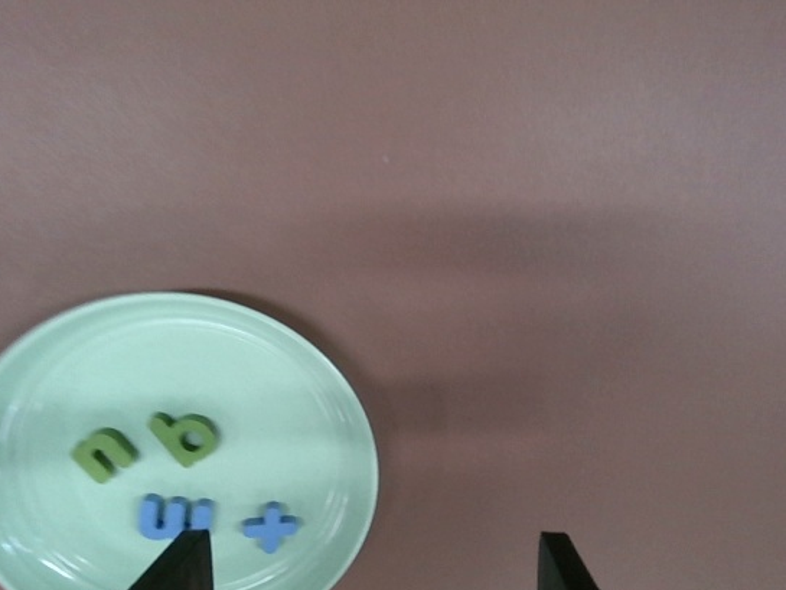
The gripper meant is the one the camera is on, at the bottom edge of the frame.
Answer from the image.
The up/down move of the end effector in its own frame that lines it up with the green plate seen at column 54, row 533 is 4.4 cm down.
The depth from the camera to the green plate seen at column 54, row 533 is 29.2 cm.
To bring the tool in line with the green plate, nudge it left.
